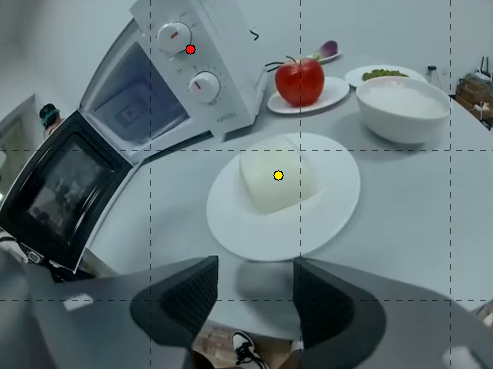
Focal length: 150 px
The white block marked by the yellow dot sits 124 millimeters from the camera.
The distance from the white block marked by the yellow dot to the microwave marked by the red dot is 194 millimeters.
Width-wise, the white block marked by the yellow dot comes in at 55 millimeters.
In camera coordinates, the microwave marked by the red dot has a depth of 146 millimeters.
